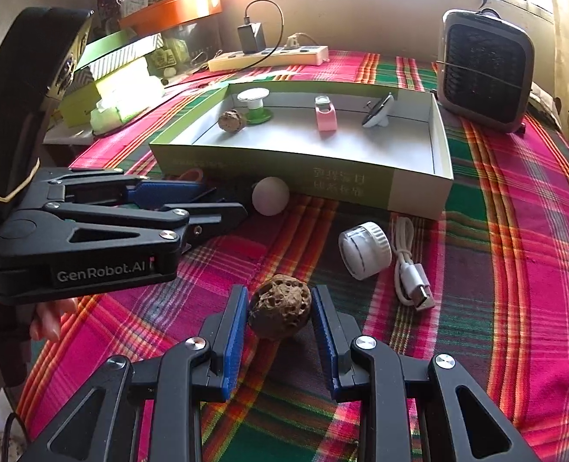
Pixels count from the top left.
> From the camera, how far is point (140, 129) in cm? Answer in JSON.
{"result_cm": 34.4}
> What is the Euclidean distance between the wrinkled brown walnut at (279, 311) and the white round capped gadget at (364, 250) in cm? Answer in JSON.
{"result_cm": 5.2}
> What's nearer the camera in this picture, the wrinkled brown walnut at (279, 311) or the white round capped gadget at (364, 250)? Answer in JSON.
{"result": "wrinkled brown walnut"}
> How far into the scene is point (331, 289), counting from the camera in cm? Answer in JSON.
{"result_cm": 14.2}
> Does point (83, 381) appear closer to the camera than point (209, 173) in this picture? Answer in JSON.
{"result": true}
